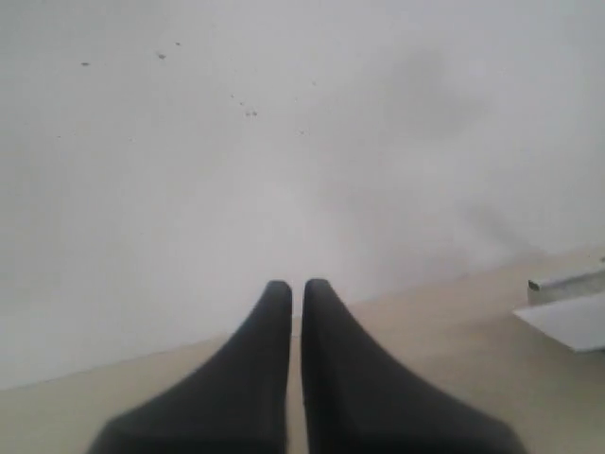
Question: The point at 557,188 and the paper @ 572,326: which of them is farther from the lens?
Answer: the point at 557,188

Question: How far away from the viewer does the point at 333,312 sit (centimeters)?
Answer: 9.6 centimeters

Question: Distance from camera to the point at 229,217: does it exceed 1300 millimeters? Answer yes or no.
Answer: no

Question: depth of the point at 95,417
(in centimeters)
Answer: 57.1 centimeters

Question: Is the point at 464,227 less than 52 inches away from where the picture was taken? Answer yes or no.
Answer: yes

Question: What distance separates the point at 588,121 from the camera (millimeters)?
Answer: 728 millimeters

